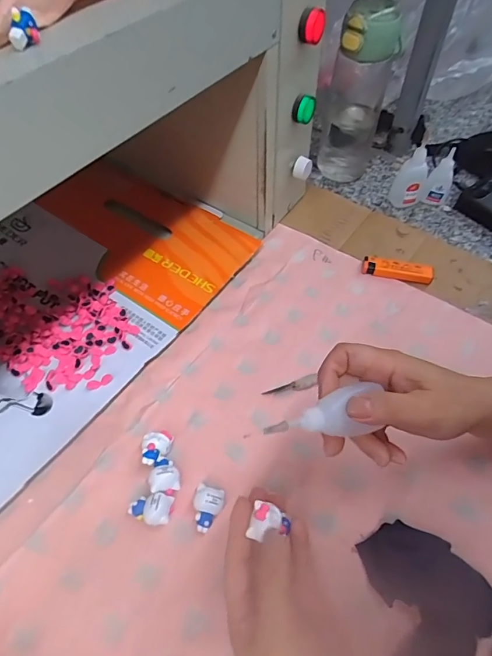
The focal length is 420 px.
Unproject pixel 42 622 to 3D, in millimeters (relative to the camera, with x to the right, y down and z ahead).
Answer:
(-151, 219, 315)

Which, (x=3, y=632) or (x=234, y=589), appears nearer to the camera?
(x=234, y=589)

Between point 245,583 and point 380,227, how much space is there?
1.467 feet

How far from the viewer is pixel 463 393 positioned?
0.292 meters

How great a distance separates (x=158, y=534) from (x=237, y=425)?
11.6cm

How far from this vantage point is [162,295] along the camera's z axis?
1.563ft

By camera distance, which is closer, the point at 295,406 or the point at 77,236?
the point at 295,406

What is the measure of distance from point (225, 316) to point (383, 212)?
28.0 centimetres

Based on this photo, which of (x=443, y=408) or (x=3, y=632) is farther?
(x=3, y=632)

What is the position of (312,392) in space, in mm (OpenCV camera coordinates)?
(65, 64, 417)

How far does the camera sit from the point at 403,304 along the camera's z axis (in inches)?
18.80

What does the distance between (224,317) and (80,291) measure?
0.537 ft

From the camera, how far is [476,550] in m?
0.339

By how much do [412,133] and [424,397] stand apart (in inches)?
20.15

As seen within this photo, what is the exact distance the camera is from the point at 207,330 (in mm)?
464

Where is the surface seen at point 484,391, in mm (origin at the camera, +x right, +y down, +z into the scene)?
(170, 46, 302)

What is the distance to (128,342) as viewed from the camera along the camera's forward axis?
17.18 inches

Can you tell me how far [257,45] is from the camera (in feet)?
1.183

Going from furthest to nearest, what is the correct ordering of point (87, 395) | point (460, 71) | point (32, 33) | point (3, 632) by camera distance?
1. point (460, 71)
2. point (87, 395)
3. point (3, 632)
4. point (32, 33)

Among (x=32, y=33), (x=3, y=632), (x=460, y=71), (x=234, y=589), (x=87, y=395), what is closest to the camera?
(x=32, y=33)

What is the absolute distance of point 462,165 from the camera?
61.9 cm

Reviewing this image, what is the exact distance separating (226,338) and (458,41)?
0.583 meters

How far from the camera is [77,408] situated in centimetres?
39.6
